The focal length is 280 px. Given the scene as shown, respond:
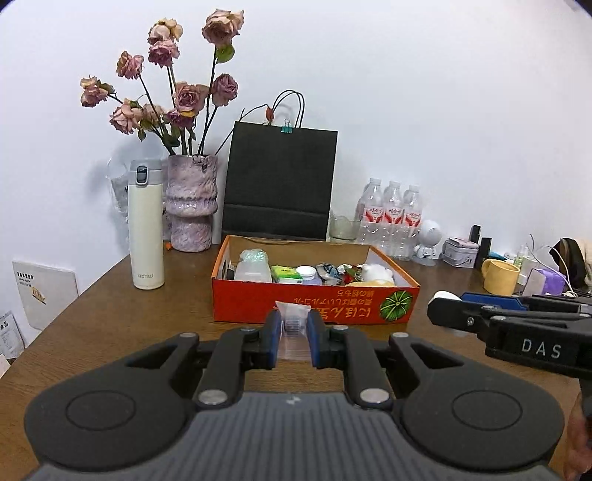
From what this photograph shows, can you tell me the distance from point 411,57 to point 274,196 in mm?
611

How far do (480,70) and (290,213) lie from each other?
2.803 feet

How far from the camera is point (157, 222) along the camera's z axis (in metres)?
0.44

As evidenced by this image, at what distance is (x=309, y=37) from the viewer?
610 mm

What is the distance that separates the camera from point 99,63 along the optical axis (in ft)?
1.81

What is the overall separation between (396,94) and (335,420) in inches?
33.31

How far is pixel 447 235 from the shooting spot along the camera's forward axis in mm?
836

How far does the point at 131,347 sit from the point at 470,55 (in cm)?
119.7

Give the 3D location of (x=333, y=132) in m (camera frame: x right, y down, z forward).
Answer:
(0.089, -0.270, 0.600)

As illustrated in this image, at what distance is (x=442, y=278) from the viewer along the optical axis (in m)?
0.68

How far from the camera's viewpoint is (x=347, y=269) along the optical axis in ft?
1.77

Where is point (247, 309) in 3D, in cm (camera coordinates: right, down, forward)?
(-6.9, 8.8, 38.9)

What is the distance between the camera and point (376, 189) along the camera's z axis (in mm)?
741

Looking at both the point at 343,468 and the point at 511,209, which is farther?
the point at 511,209

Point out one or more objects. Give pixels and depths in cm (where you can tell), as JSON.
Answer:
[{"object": "black paper bag", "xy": [279, 184], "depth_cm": 64.0}, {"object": "open orange cardboard box", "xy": [258, 303], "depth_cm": 38.8}, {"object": "white disc", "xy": [446, 296]}, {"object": "yellow mug", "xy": [499, 276], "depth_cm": 57.2}, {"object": "small clear plastic packet", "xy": [293, 326]}, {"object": "cream thermos", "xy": [145, 229], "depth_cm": 42.1}]

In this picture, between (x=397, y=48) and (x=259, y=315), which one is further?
(x=397, y=48)

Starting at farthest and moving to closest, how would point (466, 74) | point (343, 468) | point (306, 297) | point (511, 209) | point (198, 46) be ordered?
point (511, 209) → point (466, 74) → point (198, 46) → point (306, 297) → point (343, 468)

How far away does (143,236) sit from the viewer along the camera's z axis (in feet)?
1.38
